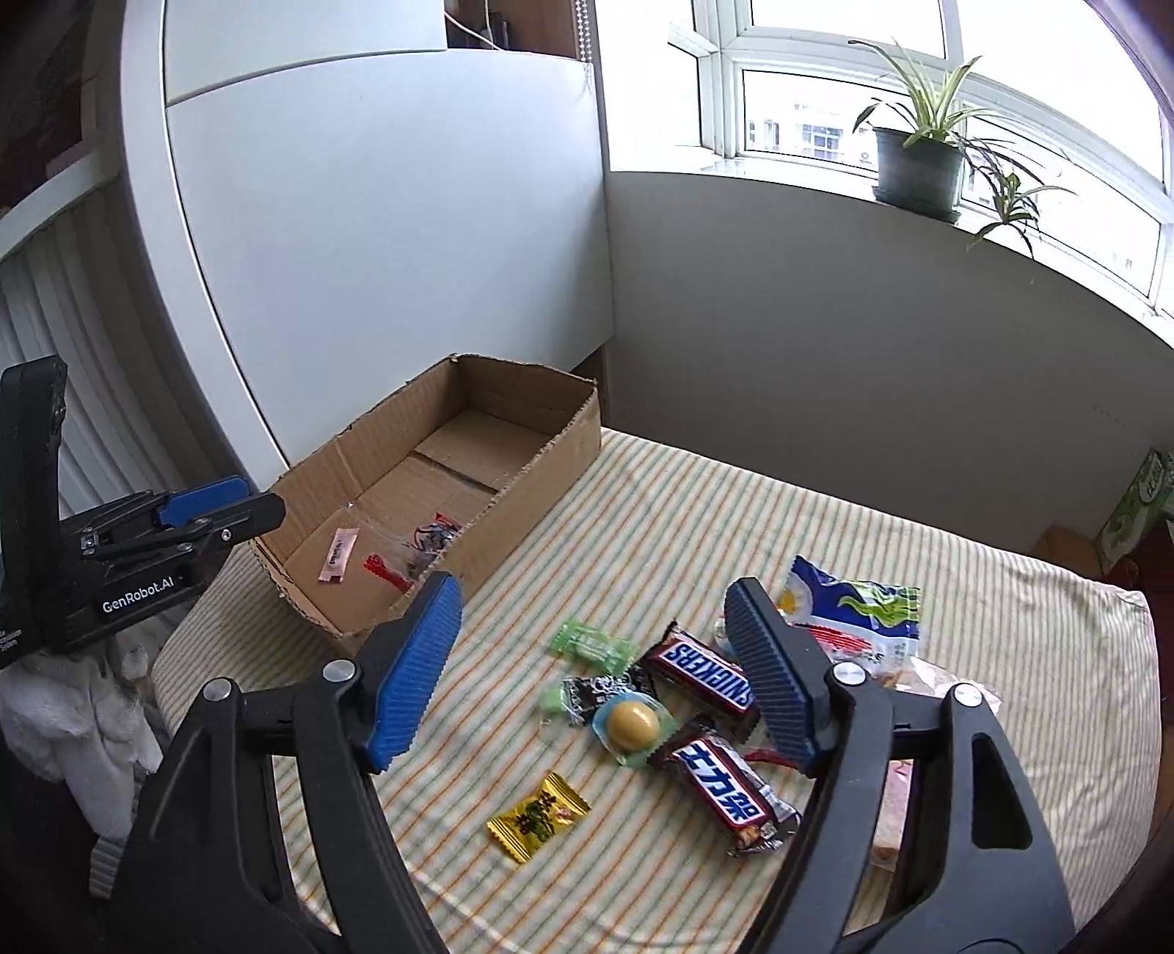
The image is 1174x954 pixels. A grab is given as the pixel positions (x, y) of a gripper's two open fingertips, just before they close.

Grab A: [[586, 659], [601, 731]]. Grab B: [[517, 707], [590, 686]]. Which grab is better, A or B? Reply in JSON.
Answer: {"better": "B", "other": "misses"}

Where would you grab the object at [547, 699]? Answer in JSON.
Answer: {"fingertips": [[555, 674], [555, 730]]}

